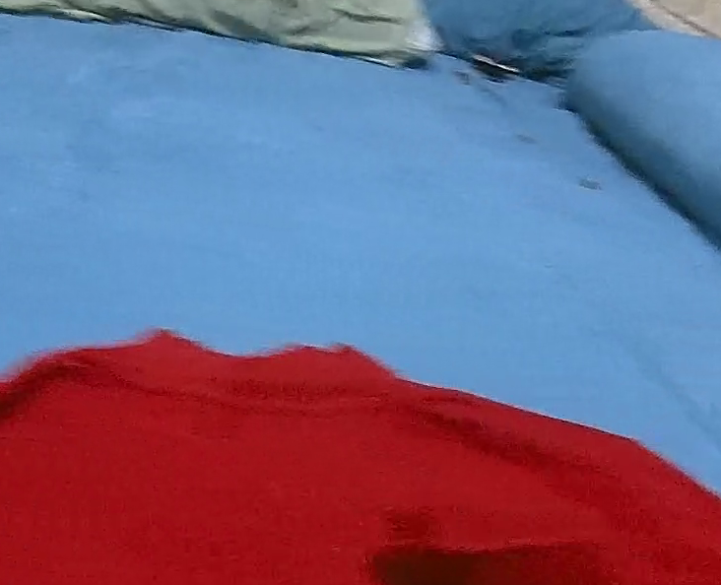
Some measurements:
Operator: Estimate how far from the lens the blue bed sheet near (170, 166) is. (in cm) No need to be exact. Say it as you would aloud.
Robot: fifty-one centimetres
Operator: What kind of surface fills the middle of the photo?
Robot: It is a flat surface covered in plain blue cloth, like a bed or a couch.
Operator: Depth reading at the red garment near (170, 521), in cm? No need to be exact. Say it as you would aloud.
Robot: twenty-two centimetres
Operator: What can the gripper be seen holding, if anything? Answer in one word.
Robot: Nothing
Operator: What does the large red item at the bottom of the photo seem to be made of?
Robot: It seems to be made of soft fabric.
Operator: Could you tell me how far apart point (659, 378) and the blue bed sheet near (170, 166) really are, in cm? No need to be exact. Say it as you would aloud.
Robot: thirty-six centimetres
